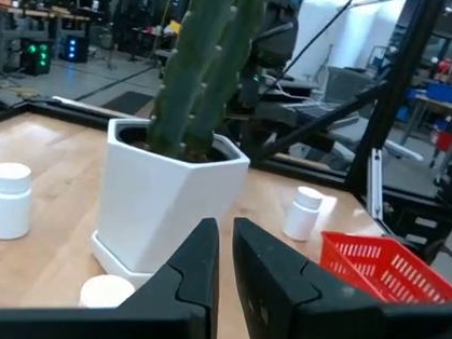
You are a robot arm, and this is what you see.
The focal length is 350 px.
(1) To bring the round cap near (11,181) into the middle of the view after focusing on the green cactus near (207,17), should I tell the operator to pan right or left?
Solution: left
(2) After rotating this photo by 180 degrees, is the white-capped bottle near (303,211) to the left or right of the round cap near (11,181)?
Solution: left
(3) For a person standing opposite the camera and facing it, which side of the green cactus near (207,17) is the white-capped bottle near (303,211) on from their point of view, left or right?
Solution: left
(4) Does a band rising from the image's bottom edge touch the green cactus near (207,17) before it touches the white-capped bottle near (303,211)?
Solution: no
